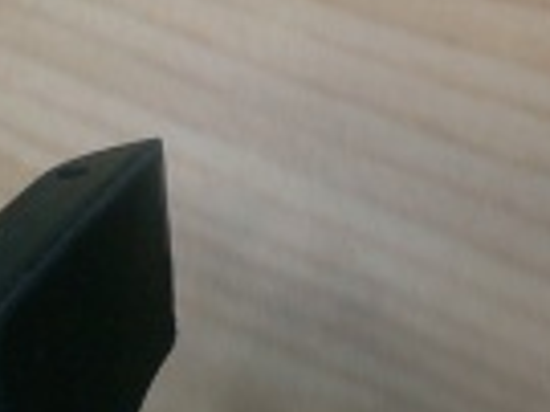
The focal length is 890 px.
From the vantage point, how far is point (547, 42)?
135mm

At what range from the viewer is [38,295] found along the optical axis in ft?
0.232

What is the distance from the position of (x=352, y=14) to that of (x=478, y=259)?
4.8 centimetres

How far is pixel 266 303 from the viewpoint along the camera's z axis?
0.122 meters

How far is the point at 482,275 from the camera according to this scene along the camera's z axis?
0.119 metres

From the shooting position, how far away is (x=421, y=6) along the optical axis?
0.142 m

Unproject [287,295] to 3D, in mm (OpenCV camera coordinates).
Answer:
(2, 12, 122)

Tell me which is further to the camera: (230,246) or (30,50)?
(30,50)

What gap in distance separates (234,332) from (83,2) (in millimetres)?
66

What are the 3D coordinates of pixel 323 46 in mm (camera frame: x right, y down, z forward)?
(8, -25, 141)

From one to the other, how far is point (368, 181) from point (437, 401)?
0.034 meters

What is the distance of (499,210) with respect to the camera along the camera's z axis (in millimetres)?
123

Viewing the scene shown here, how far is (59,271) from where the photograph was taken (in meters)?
0.074

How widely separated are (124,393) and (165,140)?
0.193ft

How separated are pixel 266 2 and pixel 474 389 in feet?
0.237

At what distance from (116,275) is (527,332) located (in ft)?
0.188

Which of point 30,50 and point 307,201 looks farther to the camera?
point 30,50

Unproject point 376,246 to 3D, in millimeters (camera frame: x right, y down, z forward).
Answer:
(14, 6, 124)

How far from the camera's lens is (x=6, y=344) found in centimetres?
6.7

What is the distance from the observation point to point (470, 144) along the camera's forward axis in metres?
0.128
